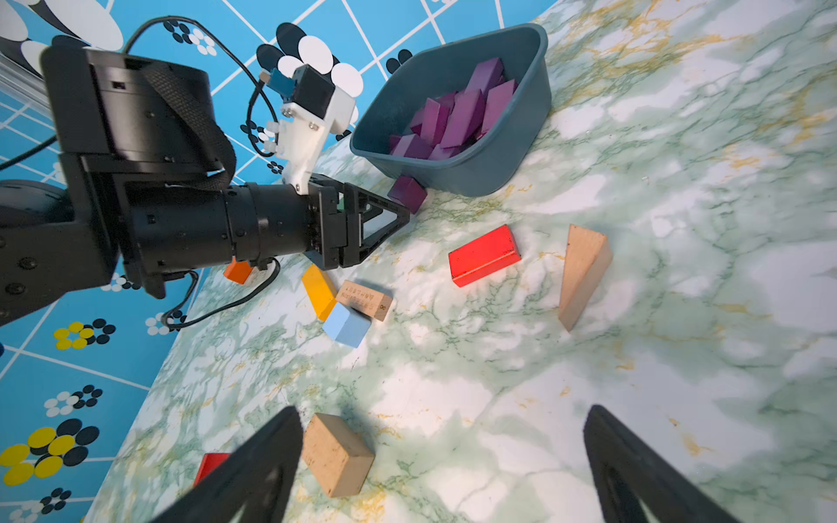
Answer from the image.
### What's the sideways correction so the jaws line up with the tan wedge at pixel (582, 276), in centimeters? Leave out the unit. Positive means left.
-9.0

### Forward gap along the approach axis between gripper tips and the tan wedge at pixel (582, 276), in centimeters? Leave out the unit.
9.6

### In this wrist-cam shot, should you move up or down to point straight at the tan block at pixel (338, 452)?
down

